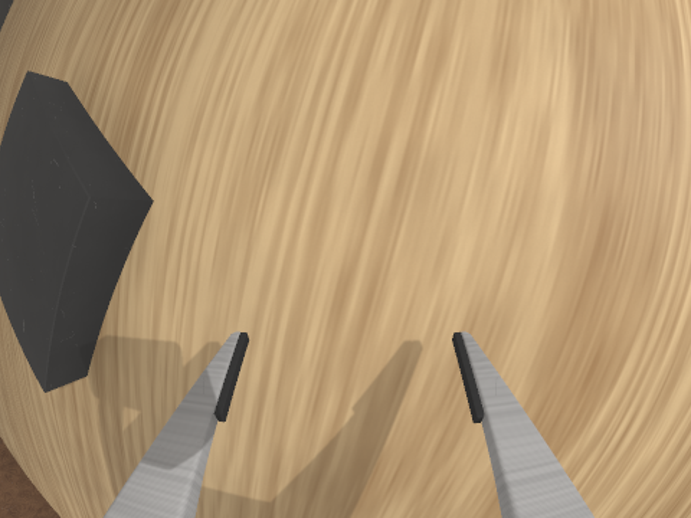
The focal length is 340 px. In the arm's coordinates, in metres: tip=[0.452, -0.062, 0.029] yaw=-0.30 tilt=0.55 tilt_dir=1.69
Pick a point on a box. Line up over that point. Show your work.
Box: at (58, 228)
Spot straight below the gripper: (367, 318)
Error right in the image ≈ -0.149 m
Error up in the image ≈ 0.040 m
Image right, in the arm's axes = (cos(yaw), sin(yaw)) = (cos(-0.30), sin(-0.30)) = (0.955, -0.296)
Image up, in the arm's axes = (-sin(yaw), cos(yaw)) = (0.296, 0.955)
Move = error right * image right + error up * image up = -0.149 * (0.955, -0.296) + 0.040 * (0.296, 0.955) = (-0.130, 0.082) m
Target = tip + move = (0.452, -0.062) + (-0.130, 0.082) = (0.322, 0.020) m
Length of the move = sqrt((-0.130)^2 + 0.082^2) = 0.154 m
Lined up before moving (within 0.02 m)? 0.154 >= 0.02, so no
